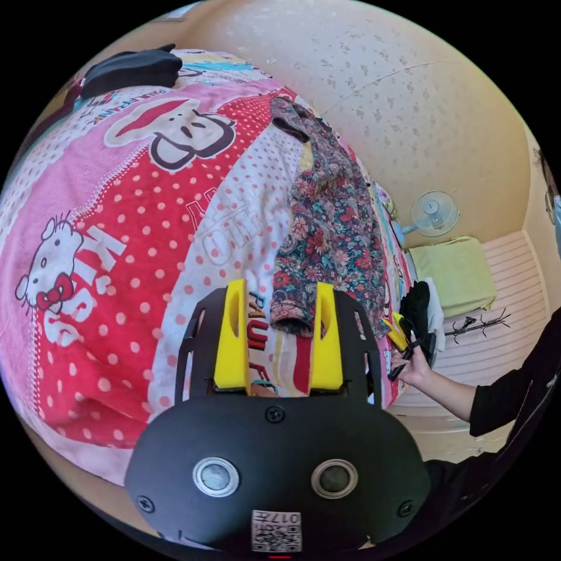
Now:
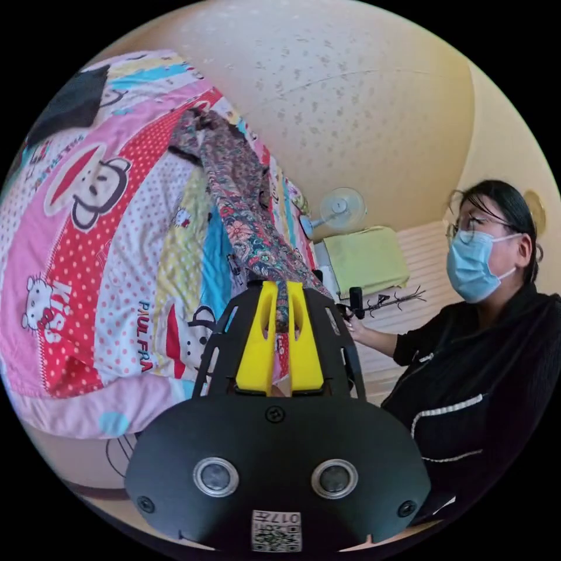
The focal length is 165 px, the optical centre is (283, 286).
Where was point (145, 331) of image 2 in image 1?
[262, 348]
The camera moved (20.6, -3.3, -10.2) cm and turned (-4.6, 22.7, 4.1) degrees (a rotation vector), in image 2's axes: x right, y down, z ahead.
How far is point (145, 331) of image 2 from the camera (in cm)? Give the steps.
In image 1: (262, 348)
Lens distortion: too large to triangulate
Estimated depth: about 27.2 cm
